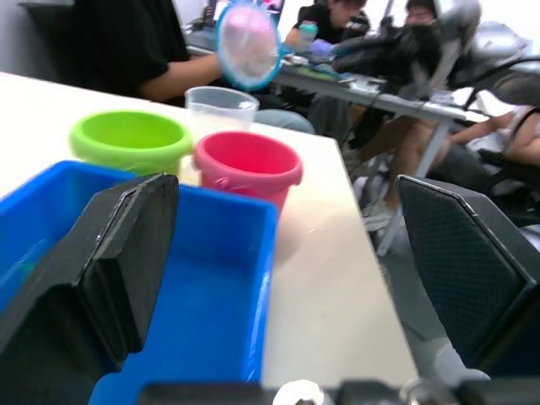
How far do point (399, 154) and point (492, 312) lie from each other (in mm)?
1435

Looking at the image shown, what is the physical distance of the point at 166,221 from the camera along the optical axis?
3.43 inches

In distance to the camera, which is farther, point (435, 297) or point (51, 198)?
point (51, 198)

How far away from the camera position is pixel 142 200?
7.0 centimetres

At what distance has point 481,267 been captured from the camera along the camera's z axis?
6.4cm

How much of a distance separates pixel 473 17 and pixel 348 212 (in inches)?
9.64

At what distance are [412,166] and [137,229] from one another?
1421mm

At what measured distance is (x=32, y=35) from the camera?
793 millimetres

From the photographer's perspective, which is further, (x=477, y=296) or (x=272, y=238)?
(x=272, y=238)

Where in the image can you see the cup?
(220, 109)

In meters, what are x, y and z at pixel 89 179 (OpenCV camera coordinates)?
(-0.156, -0.019, 0.284)

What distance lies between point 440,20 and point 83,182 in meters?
0.34

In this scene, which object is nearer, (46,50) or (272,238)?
(272,238)

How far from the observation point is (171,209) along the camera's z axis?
3.68 inches

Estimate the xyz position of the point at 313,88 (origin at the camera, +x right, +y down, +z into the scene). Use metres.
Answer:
(0.143, -0.376, 1.104)

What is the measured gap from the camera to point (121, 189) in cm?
7.3

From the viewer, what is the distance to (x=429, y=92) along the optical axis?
0.32 m

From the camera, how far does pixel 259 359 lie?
0.476 ft
